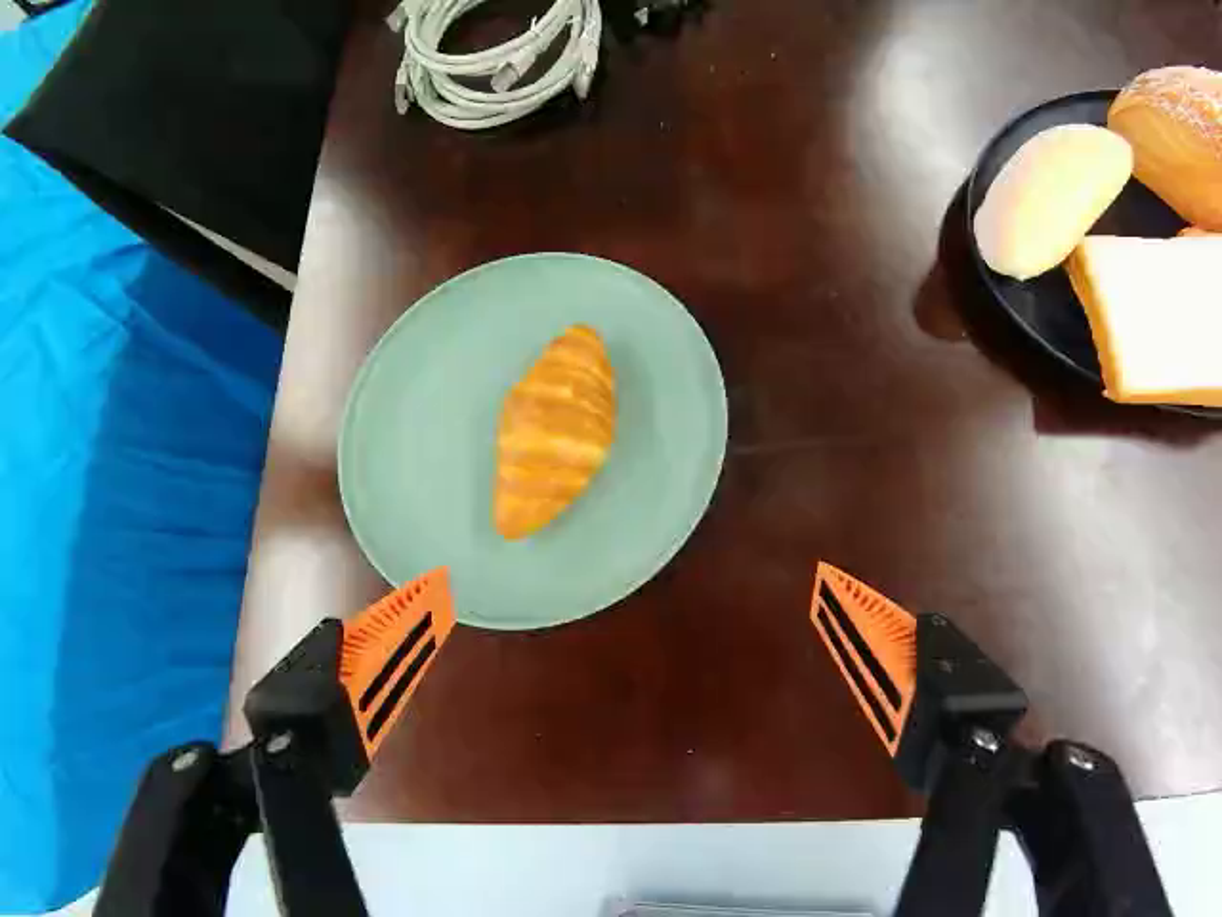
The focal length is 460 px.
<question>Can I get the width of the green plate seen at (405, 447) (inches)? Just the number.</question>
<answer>10.1</answer>
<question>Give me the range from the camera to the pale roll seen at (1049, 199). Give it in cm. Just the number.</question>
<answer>25.4</answer>
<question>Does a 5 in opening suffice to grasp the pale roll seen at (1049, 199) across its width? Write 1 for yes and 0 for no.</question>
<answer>1</answer>
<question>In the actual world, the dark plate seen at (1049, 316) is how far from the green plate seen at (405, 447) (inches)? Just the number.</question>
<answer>16.7</answer>
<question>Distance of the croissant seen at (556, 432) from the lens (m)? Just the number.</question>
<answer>0.261</answer>
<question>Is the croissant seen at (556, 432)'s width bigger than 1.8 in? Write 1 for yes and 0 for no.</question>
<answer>1</answer>
